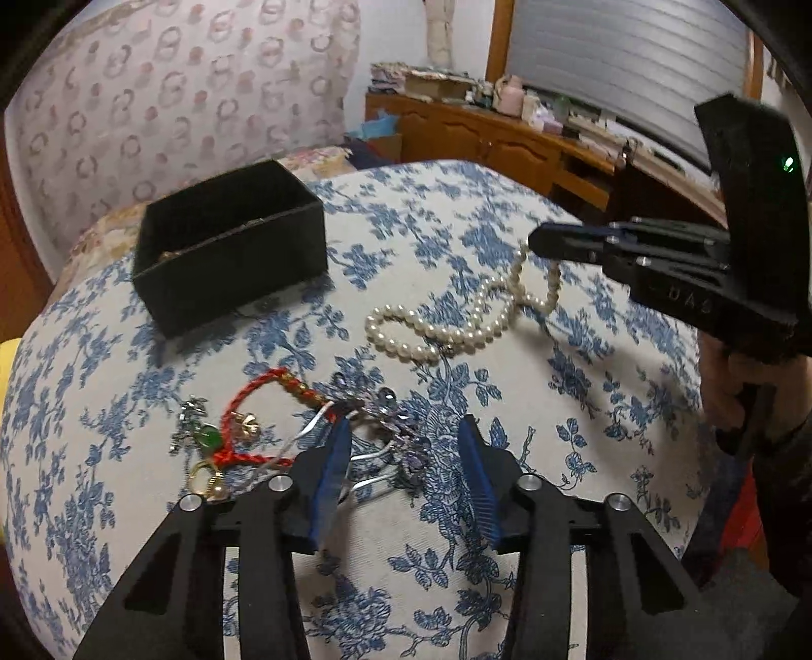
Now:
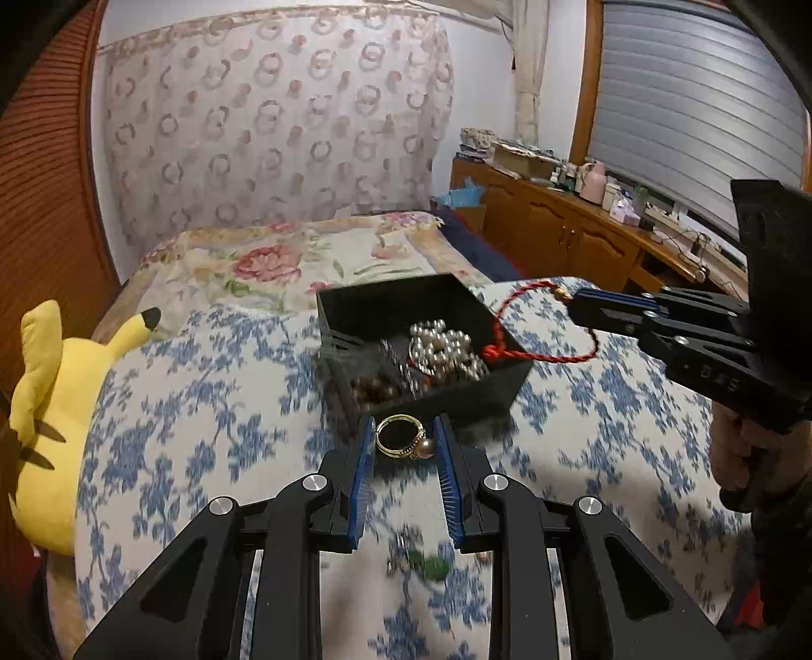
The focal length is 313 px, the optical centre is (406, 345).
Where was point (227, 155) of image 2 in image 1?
[136, 135]
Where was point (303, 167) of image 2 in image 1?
[212, 129]
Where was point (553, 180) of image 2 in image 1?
[469, 100]
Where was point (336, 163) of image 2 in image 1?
[244, 118]
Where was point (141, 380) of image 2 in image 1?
[38, 338]
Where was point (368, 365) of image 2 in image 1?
hidden
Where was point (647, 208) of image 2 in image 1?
[570, 117]
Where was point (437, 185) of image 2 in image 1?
[350, 121]
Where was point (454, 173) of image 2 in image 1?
[368, 108]
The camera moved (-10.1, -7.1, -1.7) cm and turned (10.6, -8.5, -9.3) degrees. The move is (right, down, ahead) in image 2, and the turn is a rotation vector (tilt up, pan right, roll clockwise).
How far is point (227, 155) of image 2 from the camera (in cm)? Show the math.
Match in image 1: (136, 135)
Lens distortion: too large to triangulate
Depth by eye ≈ 140.3 cm
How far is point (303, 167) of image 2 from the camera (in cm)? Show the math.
Match in image 1: (212, 129)
Lens distortion: too large to triangulate
Depth by eye ≈ 167.6 cm
